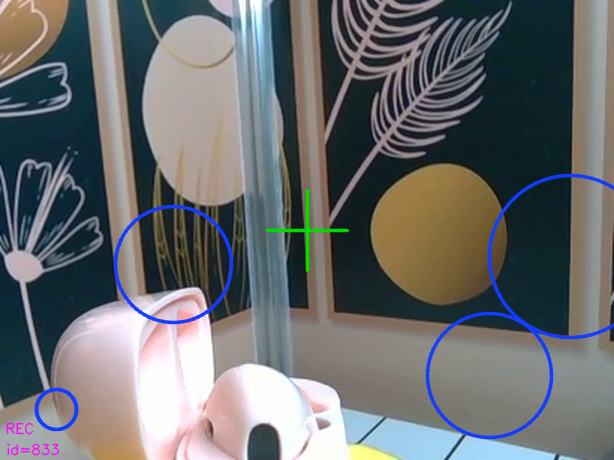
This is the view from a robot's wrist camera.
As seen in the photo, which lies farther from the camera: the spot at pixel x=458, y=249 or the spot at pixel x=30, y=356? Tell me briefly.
The spot at pixel x=458, y=249 is more distant.
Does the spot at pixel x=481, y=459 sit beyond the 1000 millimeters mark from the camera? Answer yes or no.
No.
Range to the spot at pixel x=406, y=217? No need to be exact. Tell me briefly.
Roughly 789 millimeters.
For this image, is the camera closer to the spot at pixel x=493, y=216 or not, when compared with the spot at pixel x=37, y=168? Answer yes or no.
No.
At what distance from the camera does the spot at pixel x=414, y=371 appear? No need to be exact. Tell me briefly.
Approximately 808 millimeters.
